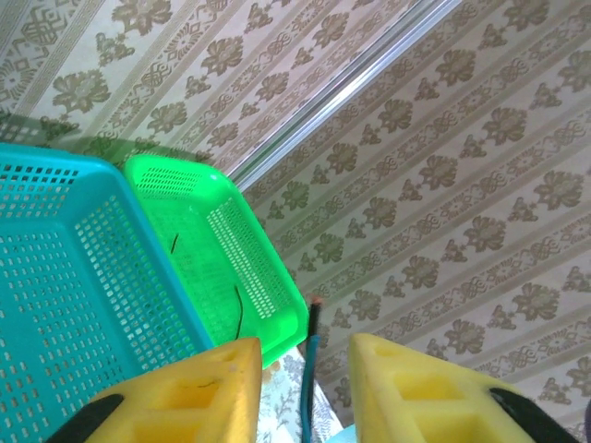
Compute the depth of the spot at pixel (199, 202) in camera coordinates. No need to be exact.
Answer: 73 cm.
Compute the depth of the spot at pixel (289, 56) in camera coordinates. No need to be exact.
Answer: 60 cm.
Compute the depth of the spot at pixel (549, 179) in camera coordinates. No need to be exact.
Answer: 60 cm.
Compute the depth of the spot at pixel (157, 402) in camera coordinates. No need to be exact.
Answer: 6 cm.
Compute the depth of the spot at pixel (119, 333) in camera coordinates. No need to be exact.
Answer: 46 cm.
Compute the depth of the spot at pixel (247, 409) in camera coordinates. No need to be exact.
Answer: 7 cm.
